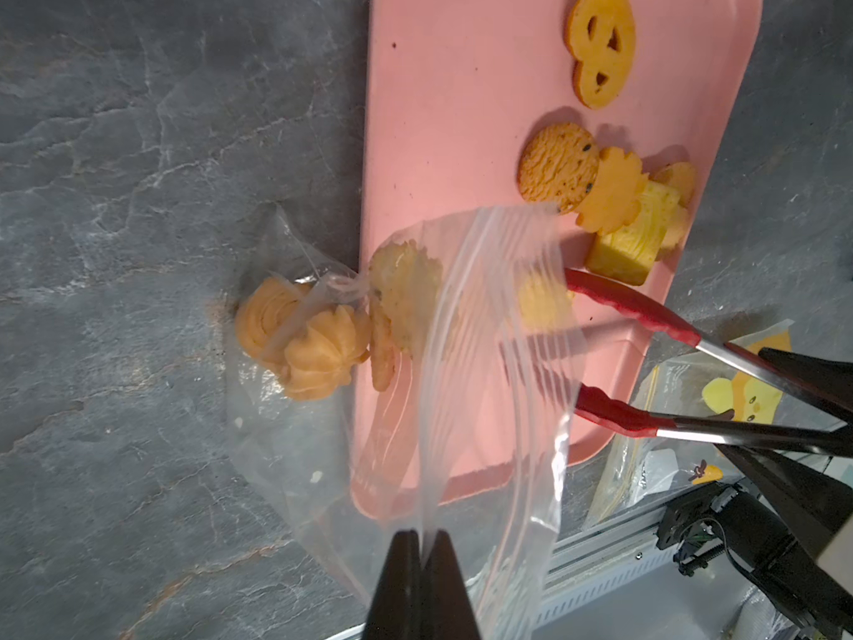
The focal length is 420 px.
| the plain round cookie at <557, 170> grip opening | 4.0 centimetres |
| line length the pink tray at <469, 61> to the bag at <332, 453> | 20.2 centimetres |
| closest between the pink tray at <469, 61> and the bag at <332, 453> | the pink tray |
